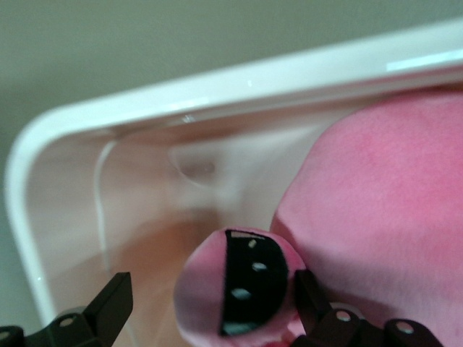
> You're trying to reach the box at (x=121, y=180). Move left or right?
Left!
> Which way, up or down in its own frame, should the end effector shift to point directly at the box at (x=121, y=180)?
The gripper should go up.
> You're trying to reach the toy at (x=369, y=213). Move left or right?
Right!
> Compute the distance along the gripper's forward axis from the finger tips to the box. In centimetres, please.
The box: 5.0 centimetres.
